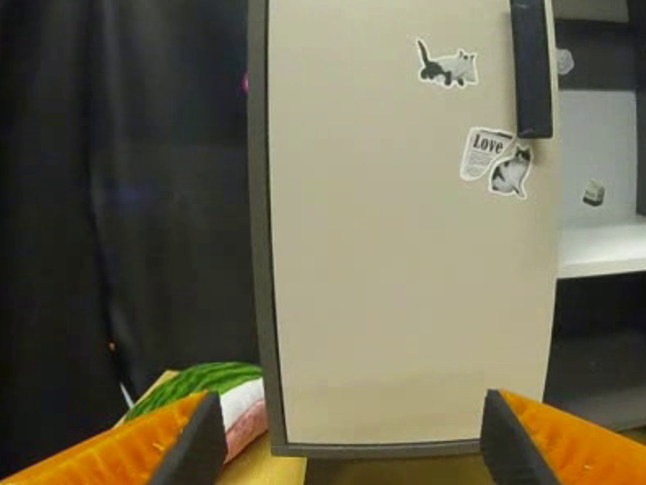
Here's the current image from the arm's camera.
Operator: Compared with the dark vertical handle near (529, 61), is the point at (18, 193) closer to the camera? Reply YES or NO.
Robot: NO
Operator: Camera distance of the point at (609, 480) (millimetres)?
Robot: I'd estimate 94 millimetres.
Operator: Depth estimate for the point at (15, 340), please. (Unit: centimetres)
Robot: The point at (15, 340) sits about 71.5 centimetres away.
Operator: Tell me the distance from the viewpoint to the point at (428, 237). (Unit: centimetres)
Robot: Its depth is about 44.3 centimetres.
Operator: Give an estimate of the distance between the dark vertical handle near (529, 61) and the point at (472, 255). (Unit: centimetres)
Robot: I'd say 19.4 centimetres.
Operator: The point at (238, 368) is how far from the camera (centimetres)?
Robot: Looks like 72.5 centimetres.
